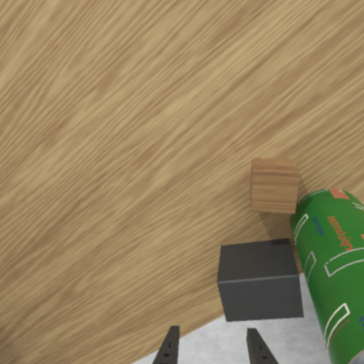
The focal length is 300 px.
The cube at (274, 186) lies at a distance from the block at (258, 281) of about 64 millimetres.
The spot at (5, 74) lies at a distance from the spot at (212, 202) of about 178 millimetres.
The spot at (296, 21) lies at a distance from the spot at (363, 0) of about 38 millimetres.
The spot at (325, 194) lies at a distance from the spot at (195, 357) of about 1676 millimetres.
